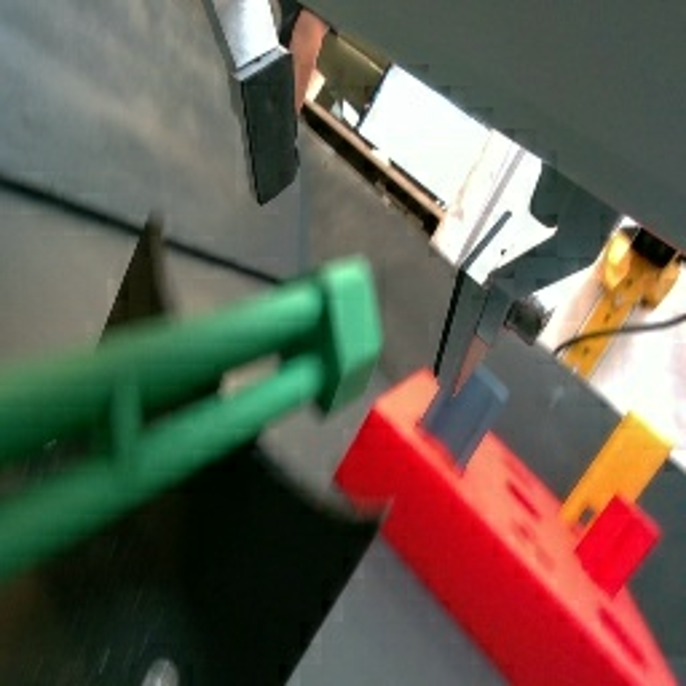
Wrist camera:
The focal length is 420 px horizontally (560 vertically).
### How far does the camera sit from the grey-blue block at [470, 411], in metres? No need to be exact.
Approximately 0.29 m.

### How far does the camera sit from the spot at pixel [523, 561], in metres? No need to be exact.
Approximately 0.24 m.

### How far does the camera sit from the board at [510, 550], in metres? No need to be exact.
Approximately 0.25 m.

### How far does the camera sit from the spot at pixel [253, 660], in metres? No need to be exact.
Approximately 0.13 m.

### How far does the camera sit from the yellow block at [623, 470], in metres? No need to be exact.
Approximately 0.38 m.

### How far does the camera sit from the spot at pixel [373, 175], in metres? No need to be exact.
Approximately 2.06 m.

